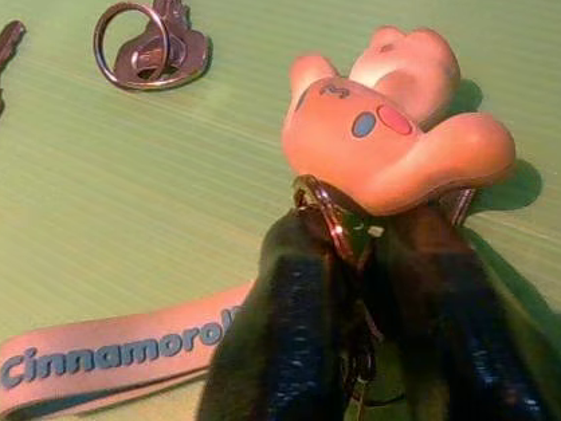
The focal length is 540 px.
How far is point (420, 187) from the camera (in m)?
0.092
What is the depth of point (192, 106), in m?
0.136
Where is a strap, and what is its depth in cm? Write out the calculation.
Location: (74, 368)
Edges: (117, 317), (135, 397)
Size in the image = sqrt((135 - 117)^2 + (397 - 317)^2) = 82 px
Physical size ≈ 1.6 cm
Depth = focal length * physical size / size in the image = 540 * 1.6 / 82 = 10.5 cm
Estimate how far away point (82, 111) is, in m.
0.145
